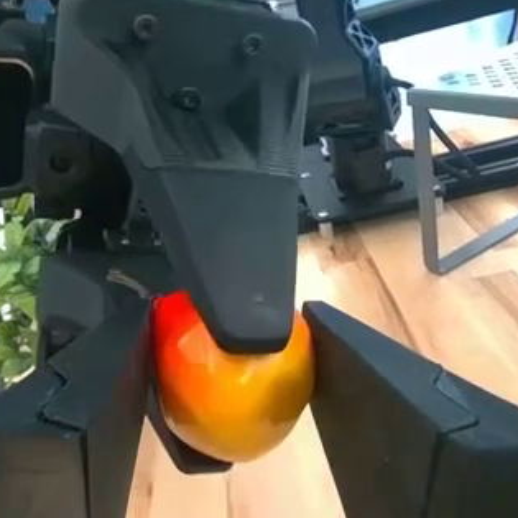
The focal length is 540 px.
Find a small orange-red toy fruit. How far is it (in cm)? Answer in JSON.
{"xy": [231, 385], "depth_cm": 8.2}
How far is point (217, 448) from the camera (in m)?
0.09
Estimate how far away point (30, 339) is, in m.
0.31
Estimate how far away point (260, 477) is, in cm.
30.7
